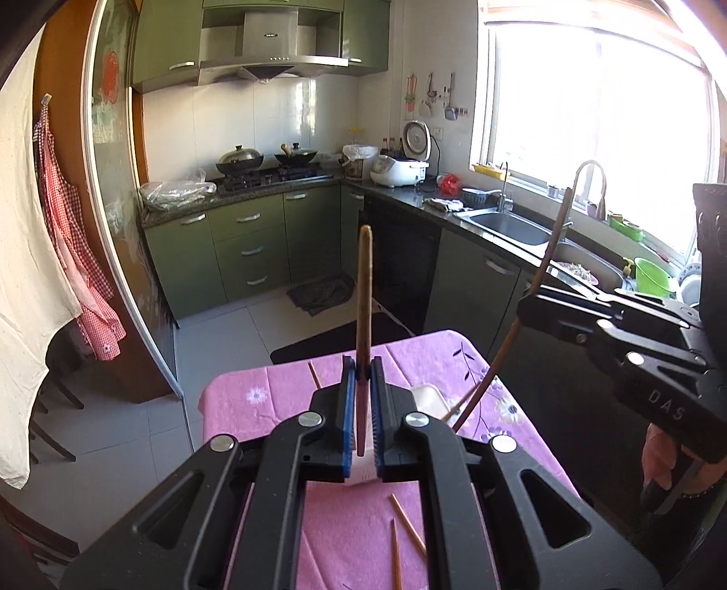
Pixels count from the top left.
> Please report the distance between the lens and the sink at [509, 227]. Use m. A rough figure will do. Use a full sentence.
The image puts the sink at [509, 227] at a depth of 1.2 metres.
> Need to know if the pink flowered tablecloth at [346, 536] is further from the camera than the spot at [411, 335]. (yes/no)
No
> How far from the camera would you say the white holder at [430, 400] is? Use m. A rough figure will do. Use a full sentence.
Relative to the camera, the white holder at [430, 400] sits at a depth of 0.3 metres.
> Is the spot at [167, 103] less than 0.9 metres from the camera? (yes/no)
No
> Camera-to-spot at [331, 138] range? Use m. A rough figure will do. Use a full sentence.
The distance from the camera to the spot at [331, 138] is 2.0 metres.
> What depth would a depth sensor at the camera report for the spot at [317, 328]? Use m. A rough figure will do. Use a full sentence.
Along the camera's viewing axis, the spot at [317, 328] is 1.7 metres out.
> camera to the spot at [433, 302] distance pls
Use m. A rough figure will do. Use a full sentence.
Looking through the camera, the spot at [433, 302] is about 1.3 metres away.
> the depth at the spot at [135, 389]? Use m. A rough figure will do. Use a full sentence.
Seen from the camera, the spot at [135, 389] lies at a depth of 1.0 metres.
